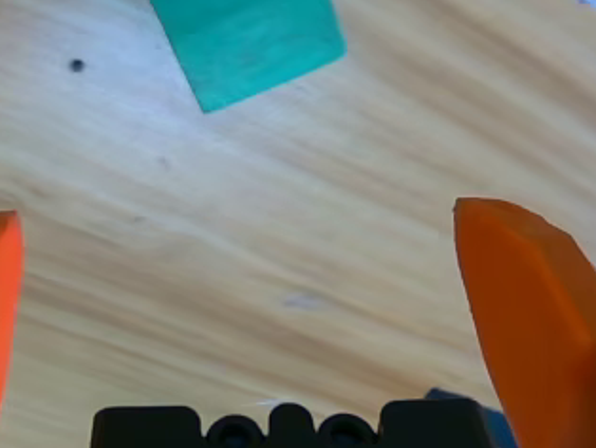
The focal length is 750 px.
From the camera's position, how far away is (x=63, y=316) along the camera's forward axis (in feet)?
0.881

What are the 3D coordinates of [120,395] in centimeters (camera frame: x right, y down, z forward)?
(-7.1, 6.9, 29.6)

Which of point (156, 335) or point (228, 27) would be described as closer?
point (228, 27)

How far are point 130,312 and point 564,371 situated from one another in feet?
0.633

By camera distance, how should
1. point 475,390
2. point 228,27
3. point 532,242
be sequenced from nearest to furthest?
point 532,242 → point 228,27 → point 475,390

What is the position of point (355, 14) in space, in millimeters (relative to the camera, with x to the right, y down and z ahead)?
(17, -64, 228)

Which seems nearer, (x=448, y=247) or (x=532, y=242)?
(x=532, y=242)

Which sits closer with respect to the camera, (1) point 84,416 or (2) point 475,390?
(1) point 84,416

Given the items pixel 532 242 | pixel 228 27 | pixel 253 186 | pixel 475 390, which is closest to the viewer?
pixel 532 242

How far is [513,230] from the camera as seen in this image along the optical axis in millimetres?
124

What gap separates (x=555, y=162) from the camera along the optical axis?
0.273 meters

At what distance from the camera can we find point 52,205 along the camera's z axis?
0.242 m

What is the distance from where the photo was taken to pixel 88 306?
0.881ft

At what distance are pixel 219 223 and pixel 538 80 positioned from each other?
115 mm

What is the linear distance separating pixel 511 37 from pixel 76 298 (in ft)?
0.563

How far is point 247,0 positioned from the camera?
17.6 cm

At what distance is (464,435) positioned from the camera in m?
0.078

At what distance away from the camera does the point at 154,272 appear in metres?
0.266

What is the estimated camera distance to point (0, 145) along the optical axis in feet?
0.743

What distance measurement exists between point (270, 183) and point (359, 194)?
32 millimetres

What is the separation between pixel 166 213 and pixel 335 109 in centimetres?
6.7

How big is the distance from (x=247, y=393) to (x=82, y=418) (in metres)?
0.068

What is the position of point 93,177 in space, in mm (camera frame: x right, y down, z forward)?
(-67, -15, 240)
